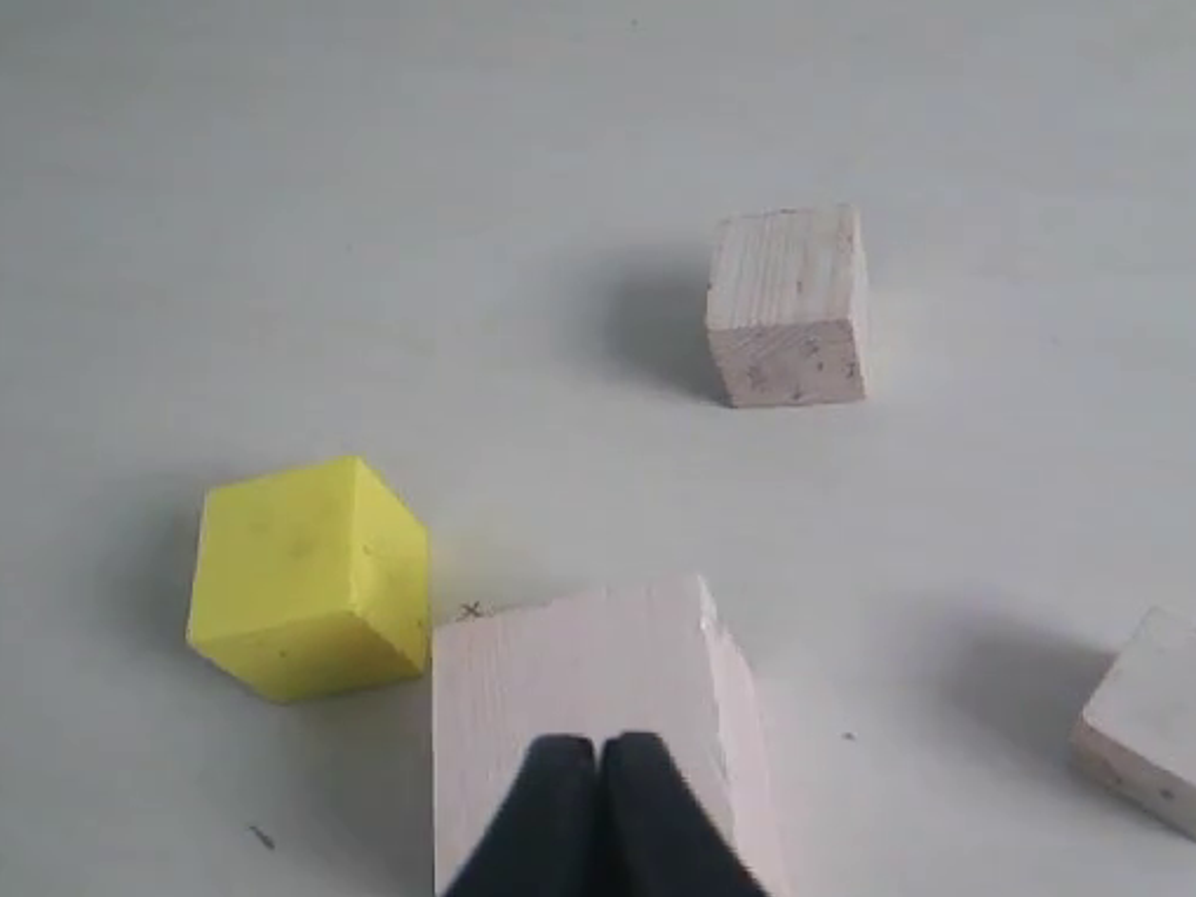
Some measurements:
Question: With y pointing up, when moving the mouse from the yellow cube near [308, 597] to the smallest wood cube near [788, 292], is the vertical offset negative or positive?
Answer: positive

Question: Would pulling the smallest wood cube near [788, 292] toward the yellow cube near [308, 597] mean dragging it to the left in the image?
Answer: yes

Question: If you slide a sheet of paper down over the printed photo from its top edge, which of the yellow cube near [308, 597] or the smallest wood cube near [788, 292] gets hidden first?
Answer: the smallest wood cube

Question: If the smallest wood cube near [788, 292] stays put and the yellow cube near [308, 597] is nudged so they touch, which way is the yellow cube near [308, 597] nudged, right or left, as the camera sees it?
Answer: right

